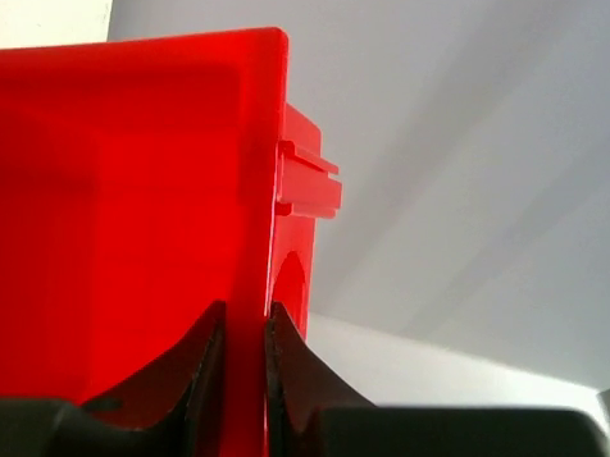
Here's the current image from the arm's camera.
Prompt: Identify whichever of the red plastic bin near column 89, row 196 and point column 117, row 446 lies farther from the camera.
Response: the red plastic bin near column 89, row 196

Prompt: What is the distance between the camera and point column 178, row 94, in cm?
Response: 13.7 centimeters

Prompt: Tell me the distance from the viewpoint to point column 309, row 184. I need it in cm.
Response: 15.0 centimeters

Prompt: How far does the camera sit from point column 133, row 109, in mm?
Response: 149 millimeters

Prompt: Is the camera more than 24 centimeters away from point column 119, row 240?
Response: nope

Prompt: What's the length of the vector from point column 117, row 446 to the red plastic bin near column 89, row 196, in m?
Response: 0.141 meters

